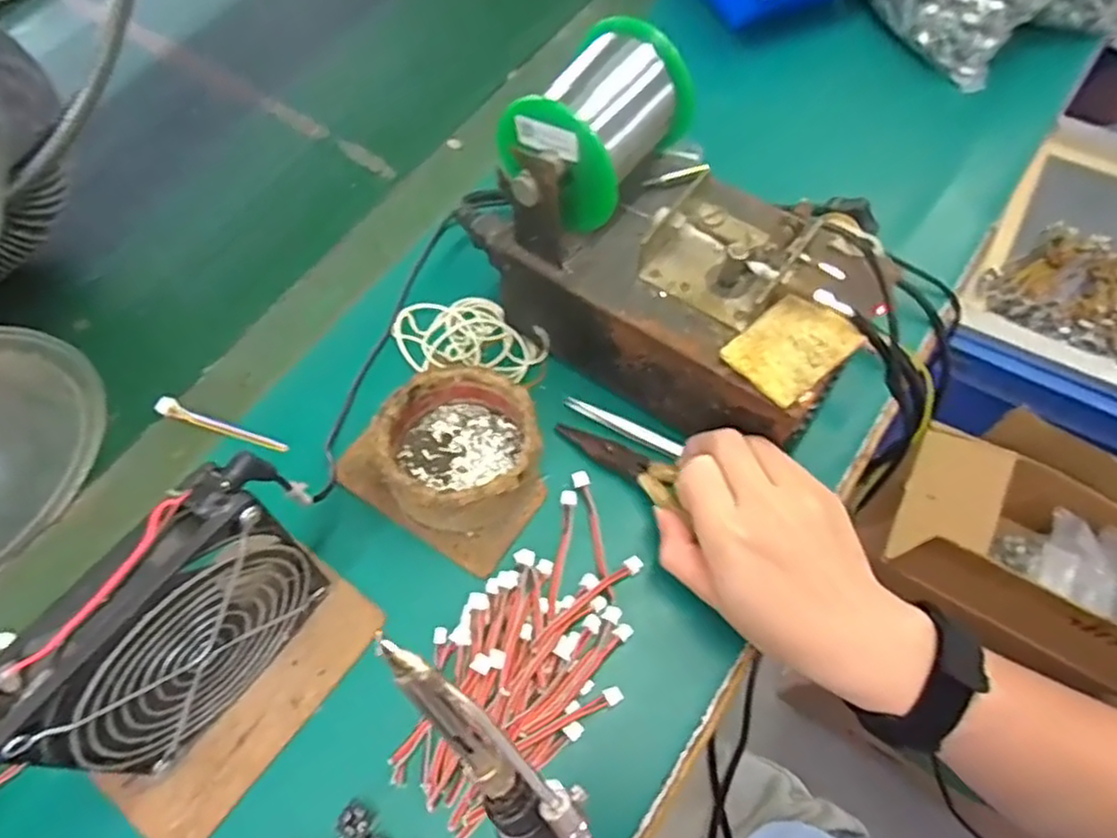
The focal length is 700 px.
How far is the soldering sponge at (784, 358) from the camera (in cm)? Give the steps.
Opposite edges: (755, 388), (835, 310)
True span ≈ 5.3 cm
Span in pixels = √((835 − 755)² + (388 − 310)²) = 112 px
Depth = focal length × true span ÷ span in pixels = 700 × 5.3 ÷ 112 = 33.1 cm
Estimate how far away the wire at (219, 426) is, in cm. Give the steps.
Opposite edges: (155, 403), (288, 447)
True span ≈ 8.3 cm
Span in pixels = √((288 − 155)² + (447 − 403)²) = 140 px
Depth = focal length × true span ÷ span in pixels = 700 × 8.3 ÷ 140 = 41.5 cm
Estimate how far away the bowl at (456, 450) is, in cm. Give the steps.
Opposite edges: (376, 450), (542, 450)
True span ≈ 9.0 cm
Span in pixels = 542 − 376 = 166 px
Depth = focal length × true span ÷ span in pixels = 700 × 9.0 ÷ 166 = 38.0 cm
